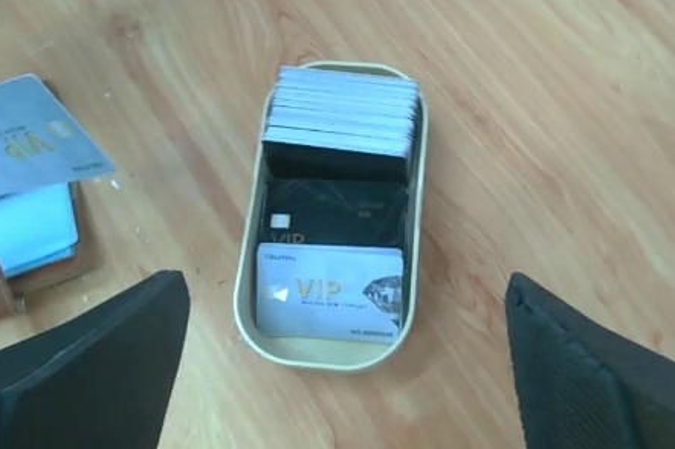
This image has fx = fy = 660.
Which way, up or down in the image, would the dark card near (319,213) have to slide to end up at the white VIP credit card near (329,286)?

down

As seen in the picture, which way should the gripper move horizontally to make room between itself and the dark card near (319,213)?

right

Moving forward 7.4 cm, would the gripper's fingertips stop short of the white VIP credit card near (329,286)? Answer yes or no.

yes

As seen in the picture, which way should the gripper move horizontally to close the gap between itself and the white VIP credit card near (329,286)?

left

